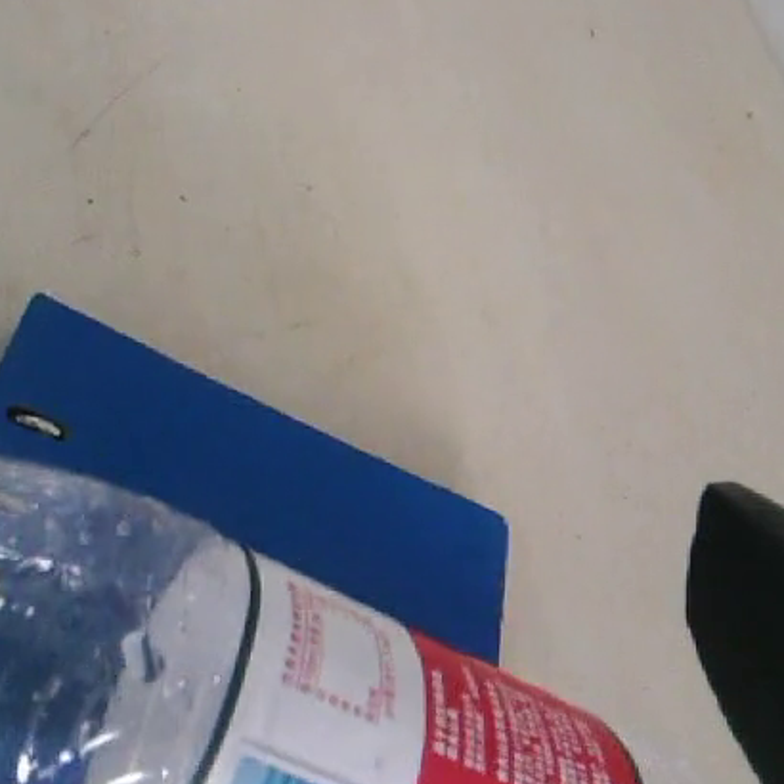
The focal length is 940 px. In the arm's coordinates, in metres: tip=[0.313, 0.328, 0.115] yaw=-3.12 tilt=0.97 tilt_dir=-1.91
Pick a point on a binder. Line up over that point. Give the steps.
Binder: at (293, 463)
Going straight down, the gripper lands at: (188, 622)
Error right in the image ≈ 0.048 m
Error up in the image ≈ 0.056 m
Image right, in the arm's axes = (cos(yaw), sin(yaw)) = (cos(-3.12), sin(-3.12)) = (-1.000, -0.022)
Image up, in the arm's axes = (-sin(yaw), cos(yaw)) = (0.022, -1.000)
Move = error right × image right + error up × image up = 0.048 × (-1.000, -0.022) + 0.056 × (0.022, -1.000) = (-0.047, -0.057) m
Goal = tip + move = (0.313, 0.328) + (-0.047, -0.057) = (0.266, 0.271) m
Distance to move = √((-0.047)² + (-0.057)²) = 0.074 m
Already lined up (within 0.02 m)? 0.074 ≥ 0.02, so no
